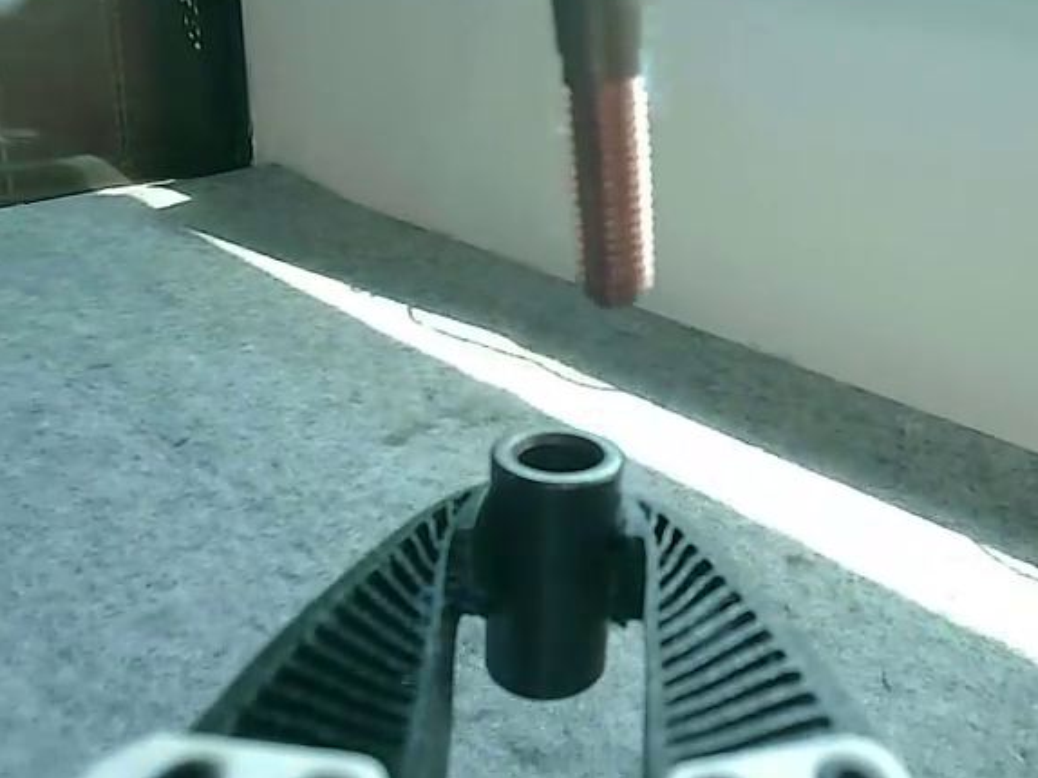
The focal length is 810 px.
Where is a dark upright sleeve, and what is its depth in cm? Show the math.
Pixel: (547, 561)
Opposite edges: (519, 694), (571, 429)
Span in the image = √((571 − 519)² + (694 − 429)²) = 270 px
Actual span ≈ 3.9 cm
Distance = focal length × actual span / span in the image = 810 × 3.9 / 270 = 11.7 cm
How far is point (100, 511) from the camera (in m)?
0.328
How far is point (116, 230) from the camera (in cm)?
59.3
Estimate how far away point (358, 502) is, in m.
0.349
